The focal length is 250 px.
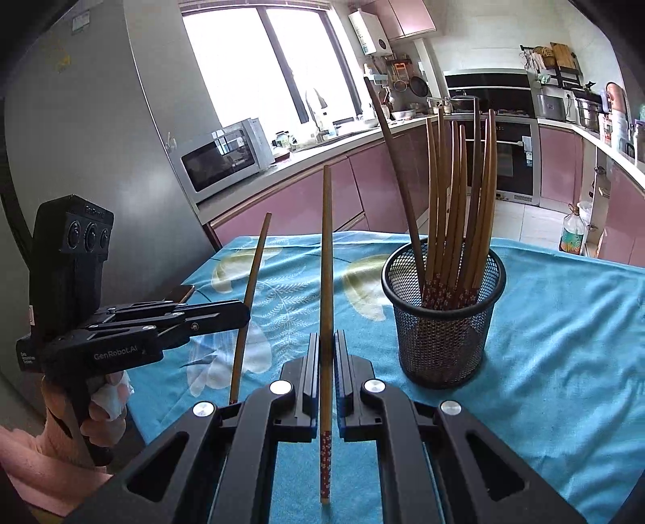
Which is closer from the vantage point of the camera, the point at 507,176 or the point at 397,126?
the point at 397,126

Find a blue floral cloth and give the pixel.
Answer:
[564, 343]

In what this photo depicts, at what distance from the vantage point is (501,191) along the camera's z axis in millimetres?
1718

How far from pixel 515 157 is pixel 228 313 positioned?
7.683 feet

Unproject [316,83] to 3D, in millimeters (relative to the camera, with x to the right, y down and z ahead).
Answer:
(-62, -1652, 1611)

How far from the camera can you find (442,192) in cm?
17.1

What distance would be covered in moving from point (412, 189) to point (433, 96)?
1.456 metres

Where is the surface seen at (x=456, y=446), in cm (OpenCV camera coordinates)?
(3.6, 4.5, 4.8)

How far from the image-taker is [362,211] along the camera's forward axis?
124.9cm

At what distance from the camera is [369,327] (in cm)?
26.4

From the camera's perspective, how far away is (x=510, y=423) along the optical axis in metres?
0.126

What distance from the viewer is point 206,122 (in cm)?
106.2

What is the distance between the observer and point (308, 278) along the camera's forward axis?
0.369 m

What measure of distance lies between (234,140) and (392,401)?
1.058 m

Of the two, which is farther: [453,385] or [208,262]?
[208,262]

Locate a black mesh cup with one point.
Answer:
[444,315]

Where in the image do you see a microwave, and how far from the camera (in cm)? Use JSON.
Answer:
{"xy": [226, 157], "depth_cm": 86.7}

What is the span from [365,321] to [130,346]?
0.753 feet

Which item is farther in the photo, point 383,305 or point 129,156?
point 129,156

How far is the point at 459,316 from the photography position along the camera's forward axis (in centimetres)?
12.3
